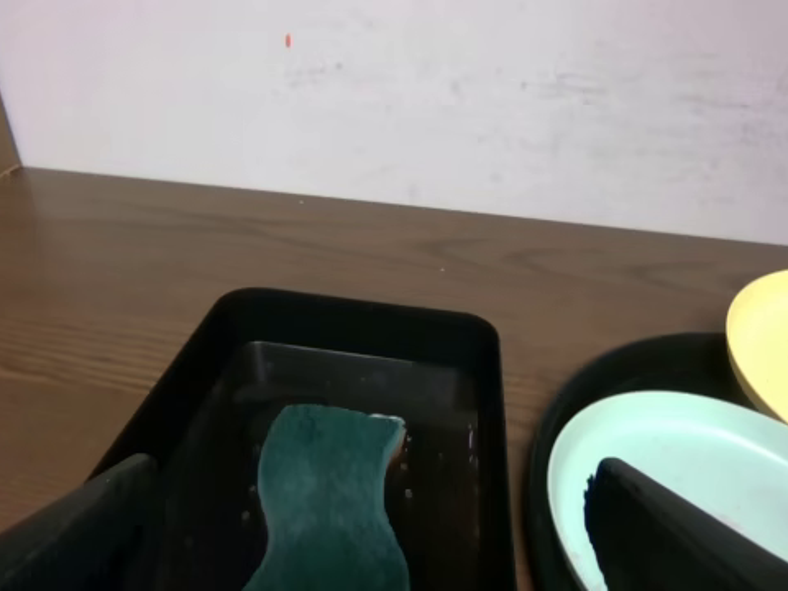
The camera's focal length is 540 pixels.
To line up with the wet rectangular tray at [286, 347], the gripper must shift left.
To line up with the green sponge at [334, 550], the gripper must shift left.
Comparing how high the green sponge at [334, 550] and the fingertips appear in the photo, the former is lower.
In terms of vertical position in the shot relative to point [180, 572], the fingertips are further up.
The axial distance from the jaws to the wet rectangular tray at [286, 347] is 25.4 cm.
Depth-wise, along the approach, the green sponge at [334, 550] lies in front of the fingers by 8.2 cm.
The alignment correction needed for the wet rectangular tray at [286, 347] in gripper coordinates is 6.3 cm left and 12.7 cm down.
